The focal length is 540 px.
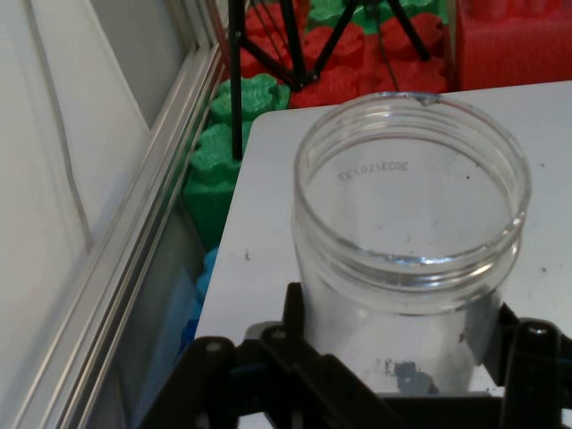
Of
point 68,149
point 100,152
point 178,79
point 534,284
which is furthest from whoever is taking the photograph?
point 178,79

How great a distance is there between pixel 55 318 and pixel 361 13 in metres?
0.837

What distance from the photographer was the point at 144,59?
92.9 cm

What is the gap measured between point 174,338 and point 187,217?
23.8cm

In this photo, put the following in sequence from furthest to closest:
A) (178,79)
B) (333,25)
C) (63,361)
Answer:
(333,25) > (178,79) > (63,361)

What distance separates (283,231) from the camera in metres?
0.656

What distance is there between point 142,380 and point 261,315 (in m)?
0.408

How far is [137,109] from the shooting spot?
89.5cm

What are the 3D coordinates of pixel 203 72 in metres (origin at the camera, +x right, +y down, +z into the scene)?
(-0.154, -0.268, 1.015)

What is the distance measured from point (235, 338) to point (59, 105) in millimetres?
386

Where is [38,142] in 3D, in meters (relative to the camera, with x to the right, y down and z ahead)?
(-0.299, -0.089, 0.660)

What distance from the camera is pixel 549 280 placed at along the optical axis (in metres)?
0.538

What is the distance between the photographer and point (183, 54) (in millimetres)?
1074

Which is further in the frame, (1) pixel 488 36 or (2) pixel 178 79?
(2) pixel 178 79

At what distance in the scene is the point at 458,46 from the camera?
84.9cm

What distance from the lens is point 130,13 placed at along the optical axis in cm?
88.6

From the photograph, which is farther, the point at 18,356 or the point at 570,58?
the point at 570,58

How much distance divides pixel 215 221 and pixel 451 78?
46.9 centimetres

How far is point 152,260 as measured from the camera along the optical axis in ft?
2.485

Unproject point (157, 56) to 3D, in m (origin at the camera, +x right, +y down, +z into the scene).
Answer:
(-0.230, -0.286, 0.977)

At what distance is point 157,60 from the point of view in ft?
3.203

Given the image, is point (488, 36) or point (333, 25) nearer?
point (488, 36)

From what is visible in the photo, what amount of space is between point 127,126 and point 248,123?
205mm
